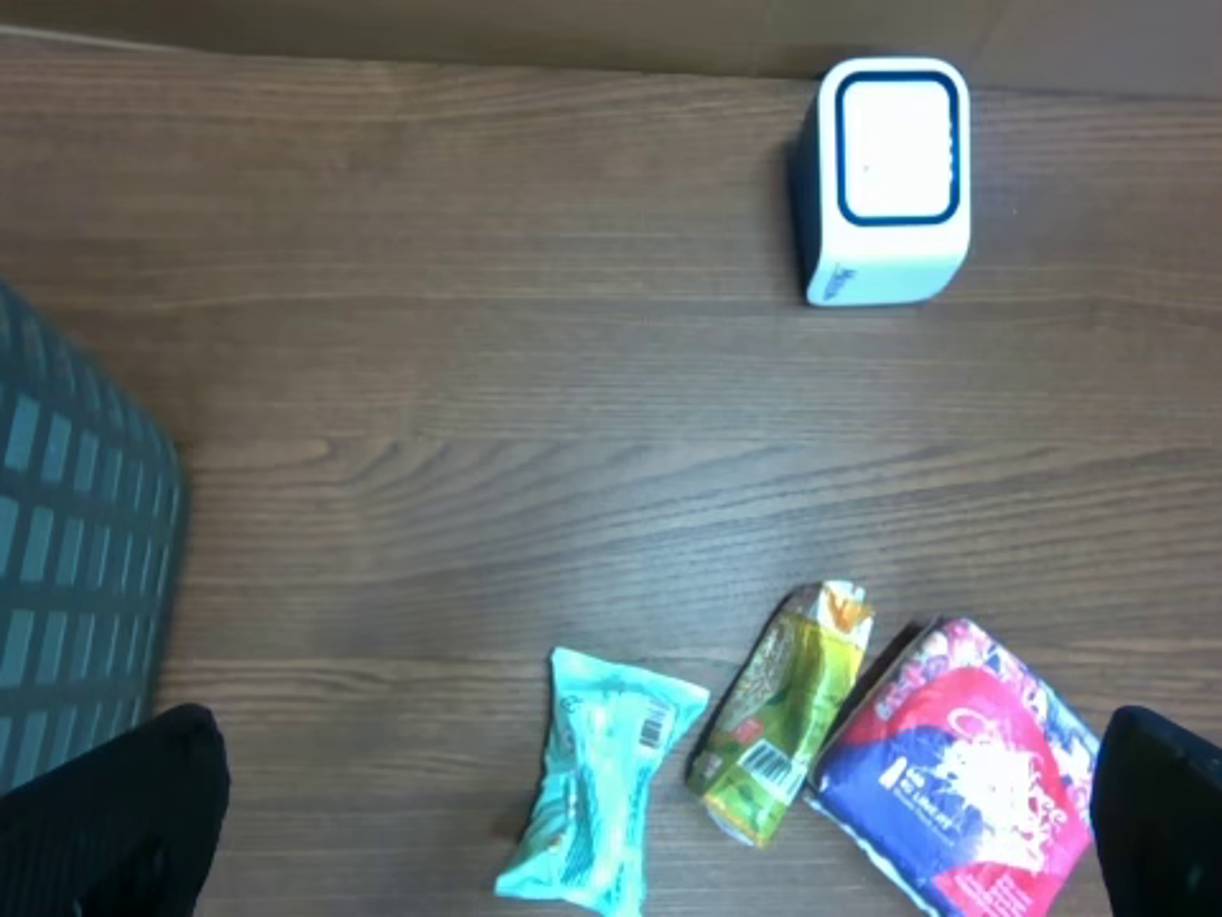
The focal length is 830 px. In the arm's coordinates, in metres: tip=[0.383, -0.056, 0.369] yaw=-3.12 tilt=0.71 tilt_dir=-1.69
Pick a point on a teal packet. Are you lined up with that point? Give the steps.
Teal packet: pixel (627, 711)
Going straight down, the gripper lands at: (567, 685)
Offset right in the picture ≈ 0.032 m
Offset up in the picture ≈ -0.013 m
Picture right, in the arm's axes = (cos(yaw), sin(yaw)) = (cos(-3.12), sin(-3.12)) = (-1.000, -0.022)
Picture up, in the arm's axes = (-sin(yaw), cos(yaw)) = (0.022, -1.000)
Move = offset right × picture right + offset up × picture up = 0.032 × (-1.000, -0.022) + (-0.013) × (0.022, -1.000) = (-0.032, 0.012) m
Target = tip + move = (0.383, -0.056) + (-0.032, 0.012) = (0.351, -0.044) m
Length of the move = √((-0.032)² + 0.012²) = 0.034 m
Lined up (within 0.02 m)? 0.034 ≥ 0.02, so no
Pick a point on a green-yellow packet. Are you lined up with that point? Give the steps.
Green-yellow packet: pixel (798, 678)
Going straight down, the gripper lands at: (567, 685)
Offset right in the picture ≈ 0.117 m
Offset up in the picture ≈ 0.004 m
Picture right, in the arm's axes = (cos(yaw), sin(yaw)) = (cos(-3.12), sin(-3.12)) = (-1.000, -0.022)
Picture up, in the arm's axes = (-sin(yaw), cos(yaw)) = (0.022, -1.000)
Move = offset right × picture right + offset up × picture up = 0.117 × (-1.000, -0.022) + 0.004 × (0.022, -1.000) = (-0.117, -0.007) m
Target = tip + move = (0.383, -0.056) + (-0.117, -0.007) = (0.266, -0.063) m
Length of the move = √((-0.117)² + (-0.007)²) = 0.117 m
Lined up (within 0.02 m)? 0.117 ≥ 0.02, so no
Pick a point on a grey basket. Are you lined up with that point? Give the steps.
Grey basket: pixel (6, 472)
Going straight down, the gripper lands at: (567, 685)
Offset right in the picture ≈ -0.193 m
Offset up in the picture ≈ 0.071 m
Picture right, in the arm's axes = (cos(yaw), sin(yaw)) = (cos(-3.12), sin(-3.12)) = (-1.000, -0.022)
Picture up, in the arm's axes = (-sin(yaw), cos(yaw)) = (0.022, -1.000)
Move = offset right × picture right + offset up × picture up = -0.193 × (-1.000, -0.022) + 0.071 × (0.022, -1.000) = (0.195, -0.067) m
Target = tip + move = (0.383, -0.056) + (0.195, -0.067) = (0.578, -0.123) m
Length of the move = √(0.195² + (-0.067)²) = 0.206 m
Lined up (within 0.02 m)? 0.206 ≥ 0.02, so no
